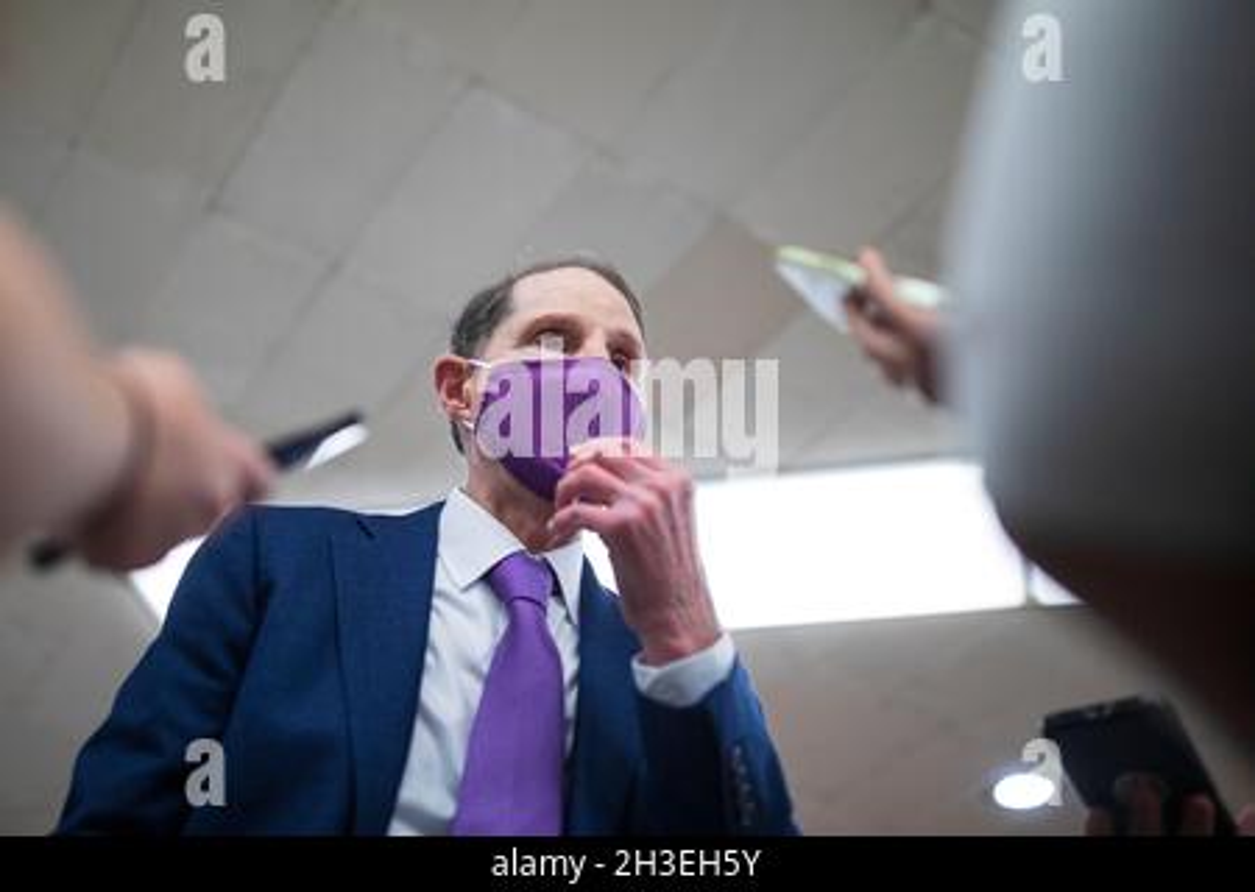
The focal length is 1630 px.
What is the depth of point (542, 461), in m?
1.335
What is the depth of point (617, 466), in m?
1.144
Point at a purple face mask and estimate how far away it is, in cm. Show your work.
Pixel: (553, 413)
Edges: (475, 436), (634, 391)
Size in the image = √((634 - 475)² + (436 - 391)²) = 165 px
True size ≈ 13.6 cm
Depth = focal length · true size / size in the image = 1630 · 13.6 / 165 = 134.4 cm
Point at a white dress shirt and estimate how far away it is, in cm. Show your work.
Pixel: (475, 650)
Edges: (389, 826), (581, 572)
Size in the image = √((581 - 389)² + (826 - 572)²) = 318 px
True size ≈ 23.7 cm
Depth = focal length · true size / size in the image = 1630 · 23.7 / 318 = 121.5 cm
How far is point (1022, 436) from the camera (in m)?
0.960
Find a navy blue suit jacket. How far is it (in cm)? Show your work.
Pixel: (350, 701)
Edges: (132, 673), (773, 751)
Size in the image = √((773 - 132)² + (751 - 673)²) = 646 px
True size ≈ 46.0 cm
Depth = focal length · true size / size in the image = 1630 · 46.0 / 646 = 116.1 cm
